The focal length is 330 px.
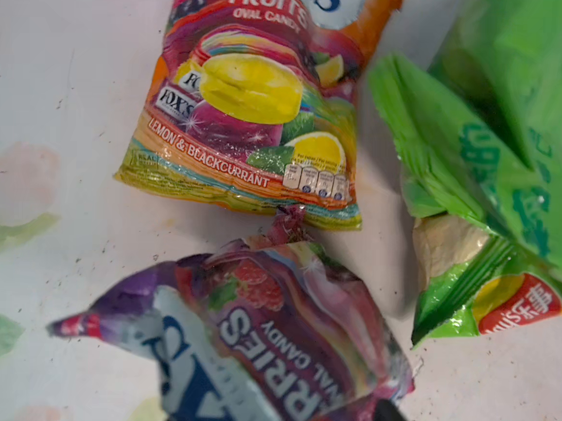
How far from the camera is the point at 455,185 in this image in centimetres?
11.9

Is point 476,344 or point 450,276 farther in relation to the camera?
point 476,344

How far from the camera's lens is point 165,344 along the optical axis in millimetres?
82

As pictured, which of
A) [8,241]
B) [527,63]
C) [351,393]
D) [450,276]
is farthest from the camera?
[8,241]

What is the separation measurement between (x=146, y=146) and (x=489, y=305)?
16.9cm

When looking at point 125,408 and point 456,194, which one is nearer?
point 456,194

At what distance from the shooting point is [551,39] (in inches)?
4.55

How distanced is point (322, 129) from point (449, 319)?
0.103 meters

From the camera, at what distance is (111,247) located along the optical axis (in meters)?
0.182

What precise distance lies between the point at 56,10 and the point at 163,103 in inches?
4.80

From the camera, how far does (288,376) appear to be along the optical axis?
3.09 inches

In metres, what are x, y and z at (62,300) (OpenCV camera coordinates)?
(-0.118, 0.046, 0.174)

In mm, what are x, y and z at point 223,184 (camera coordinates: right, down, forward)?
(-27, -11, 155)

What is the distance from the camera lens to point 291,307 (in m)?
0.093

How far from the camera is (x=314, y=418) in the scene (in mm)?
75

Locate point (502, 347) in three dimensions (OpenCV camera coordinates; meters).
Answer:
(0.130, 0.076, 0.187)

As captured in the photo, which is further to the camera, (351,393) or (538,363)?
(538,363)

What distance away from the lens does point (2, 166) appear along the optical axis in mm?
188

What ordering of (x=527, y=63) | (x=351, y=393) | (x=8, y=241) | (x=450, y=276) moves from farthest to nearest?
(x=8, y=241) → (x=450, y=276) → (x=527, y=63) → (x=351, y=393)

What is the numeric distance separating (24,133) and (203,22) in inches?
4.82

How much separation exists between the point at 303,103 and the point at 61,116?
0.146 metres

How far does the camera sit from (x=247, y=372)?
0.077 m

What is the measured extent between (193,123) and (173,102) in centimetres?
1.5
